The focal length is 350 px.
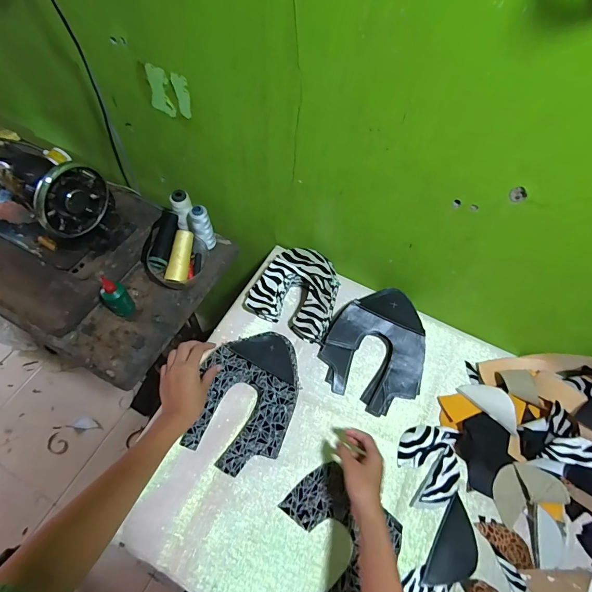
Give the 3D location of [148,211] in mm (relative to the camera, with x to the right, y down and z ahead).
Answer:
(-340, -195, 815)

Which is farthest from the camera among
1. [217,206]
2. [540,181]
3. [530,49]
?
[217,206]

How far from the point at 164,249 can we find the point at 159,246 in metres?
0.011

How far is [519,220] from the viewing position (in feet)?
1.607

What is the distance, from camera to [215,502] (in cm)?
56.7

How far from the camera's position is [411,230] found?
0.598 metres

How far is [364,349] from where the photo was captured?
2.311 ft

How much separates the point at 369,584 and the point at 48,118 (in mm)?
1142

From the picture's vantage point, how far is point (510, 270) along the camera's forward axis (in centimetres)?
57.6

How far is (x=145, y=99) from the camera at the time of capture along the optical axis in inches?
26.07

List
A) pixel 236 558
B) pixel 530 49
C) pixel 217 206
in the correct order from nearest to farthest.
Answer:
1. pixel 530 49
2. pixel 236 558
3. pixel 217 206

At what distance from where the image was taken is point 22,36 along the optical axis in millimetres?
701

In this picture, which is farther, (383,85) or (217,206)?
(217,206)

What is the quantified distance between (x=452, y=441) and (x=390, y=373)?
15.3 cm

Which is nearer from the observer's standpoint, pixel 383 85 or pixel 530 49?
pixel 530 49

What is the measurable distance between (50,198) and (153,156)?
0.885ft

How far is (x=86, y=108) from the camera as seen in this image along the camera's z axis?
790 millimetres

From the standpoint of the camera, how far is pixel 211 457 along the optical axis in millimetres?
598

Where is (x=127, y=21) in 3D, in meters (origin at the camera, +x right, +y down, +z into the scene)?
(-0.266, -0.435, 0.560)

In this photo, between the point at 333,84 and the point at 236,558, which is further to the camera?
the point at 236,558

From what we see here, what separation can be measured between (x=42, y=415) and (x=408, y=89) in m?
1.547

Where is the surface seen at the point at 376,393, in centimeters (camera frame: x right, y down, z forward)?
(14.9, 18.1, 65.5)

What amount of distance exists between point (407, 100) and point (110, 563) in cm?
148.4
